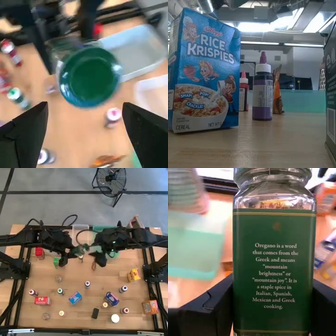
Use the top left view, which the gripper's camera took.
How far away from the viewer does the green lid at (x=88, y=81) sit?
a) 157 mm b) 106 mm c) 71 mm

b

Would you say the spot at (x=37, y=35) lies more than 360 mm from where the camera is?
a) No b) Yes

a

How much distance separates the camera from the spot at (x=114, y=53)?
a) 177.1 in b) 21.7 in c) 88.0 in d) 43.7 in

b

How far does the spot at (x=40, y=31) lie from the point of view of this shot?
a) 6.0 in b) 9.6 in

a

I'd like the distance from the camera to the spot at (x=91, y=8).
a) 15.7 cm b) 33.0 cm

a

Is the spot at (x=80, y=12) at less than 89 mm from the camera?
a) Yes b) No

b

